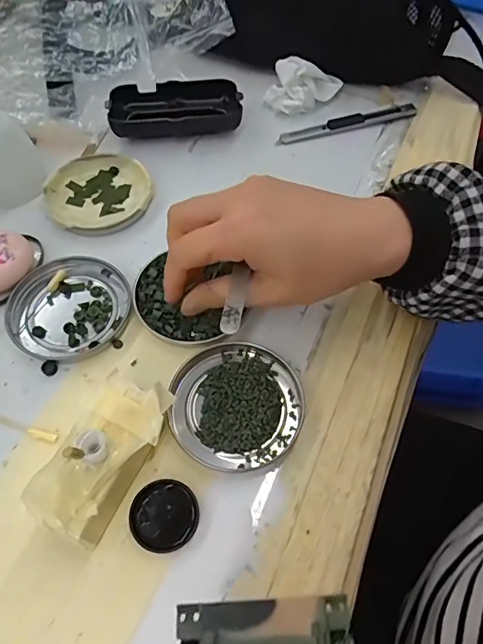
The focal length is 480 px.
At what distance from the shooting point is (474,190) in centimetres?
25.3

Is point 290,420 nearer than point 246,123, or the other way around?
point 290,420

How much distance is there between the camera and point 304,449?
27.9 cm

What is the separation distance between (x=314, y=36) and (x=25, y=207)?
0.980ft

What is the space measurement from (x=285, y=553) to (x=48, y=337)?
19.6 cm

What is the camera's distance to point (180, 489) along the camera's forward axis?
26.3 centimetres

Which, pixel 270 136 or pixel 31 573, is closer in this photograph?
pixel 31 573

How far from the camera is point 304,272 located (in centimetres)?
25.9

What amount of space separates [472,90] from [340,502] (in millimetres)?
393

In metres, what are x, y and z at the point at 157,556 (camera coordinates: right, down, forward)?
(-0.043, 0.121, 0.248)

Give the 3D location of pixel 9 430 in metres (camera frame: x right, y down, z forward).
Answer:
(-0.136, 0.064, 0.282)

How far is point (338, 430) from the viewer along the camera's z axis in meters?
0.286

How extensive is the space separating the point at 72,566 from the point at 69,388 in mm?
101

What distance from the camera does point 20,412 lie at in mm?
288

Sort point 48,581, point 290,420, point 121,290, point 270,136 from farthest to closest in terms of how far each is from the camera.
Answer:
point 270,136, point 121,290, point 290,420, point 48,581

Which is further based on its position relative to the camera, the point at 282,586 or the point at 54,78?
the point at 54,78

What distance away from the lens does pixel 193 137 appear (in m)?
0.411

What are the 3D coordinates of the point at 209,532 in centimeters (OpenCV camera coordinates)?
(-1.7, 11.2, 25.4)

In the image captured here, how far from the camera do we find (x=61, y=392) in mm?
295

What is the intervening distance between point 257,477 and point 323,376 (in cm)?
7.7

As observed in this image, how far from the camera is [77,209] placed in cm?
37.1

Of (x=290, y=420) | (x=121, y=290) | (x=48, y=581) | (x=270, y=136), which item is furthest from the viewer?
(x=270, y=136)

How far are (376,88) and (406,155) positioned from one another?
0.307ft
